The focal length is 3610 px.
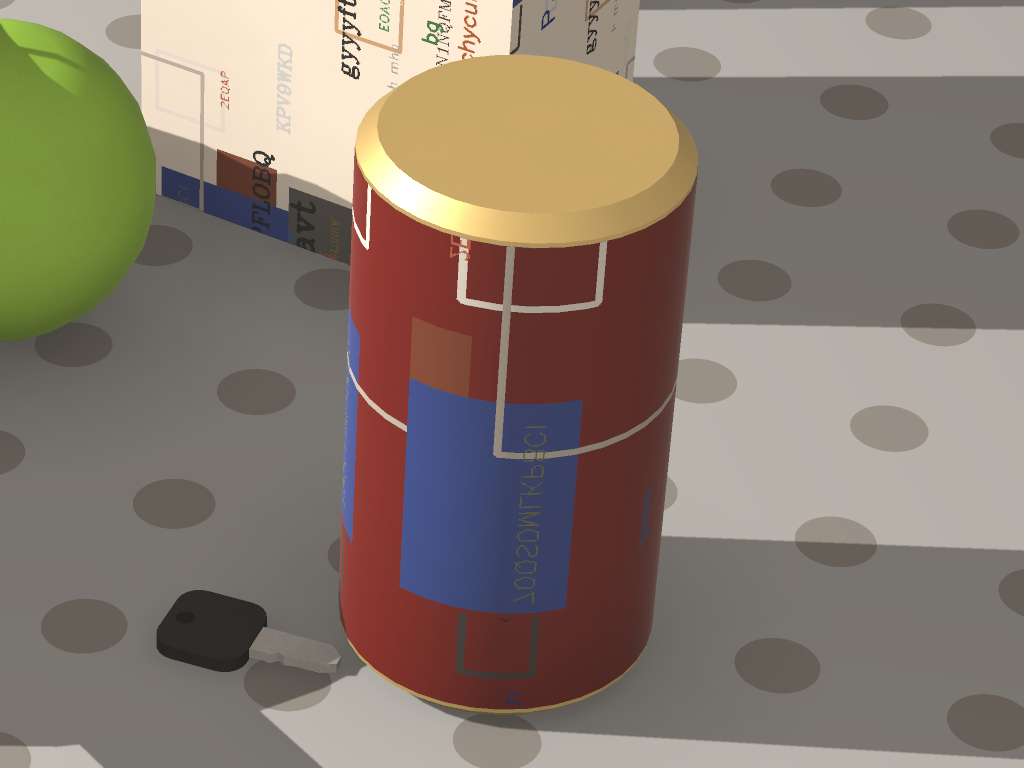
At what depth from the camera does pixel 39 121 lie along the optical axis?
0.796m

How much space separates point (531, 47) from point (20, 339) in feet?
0.441

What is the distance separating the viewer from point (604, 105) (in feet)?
2.300

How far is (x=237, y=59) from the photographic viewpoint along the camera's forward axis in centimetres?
85.5

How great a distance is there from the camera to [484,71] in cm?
70.9

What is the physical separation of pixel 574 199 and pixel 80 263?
17.1 cm

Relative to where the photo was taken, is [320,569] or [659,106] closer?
[659,106]

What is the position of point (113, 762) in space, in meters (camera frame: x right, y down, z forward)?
(-0.079, 0.075, 0.721)

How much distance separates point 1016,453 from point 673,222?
0.170 metres

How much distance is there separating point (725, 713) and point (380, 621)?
0.074m

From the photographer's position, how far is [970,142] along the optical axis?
93.3cm

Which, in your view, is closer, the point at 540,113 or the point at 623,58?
the point at 540,113

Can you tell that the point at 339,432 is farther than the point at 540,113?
Yes

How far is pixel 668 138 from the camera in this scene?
2.272ft

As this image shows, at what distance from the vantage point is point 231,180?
875mm

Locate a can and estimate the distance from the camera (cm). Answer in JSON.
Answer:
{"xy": [511, 379], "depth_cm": 68.5}

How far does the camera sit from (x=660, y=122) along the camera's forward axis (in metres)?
0.697

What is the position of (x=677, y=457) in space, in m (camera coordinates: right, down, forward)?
(0.037, 0.017, 0.815)
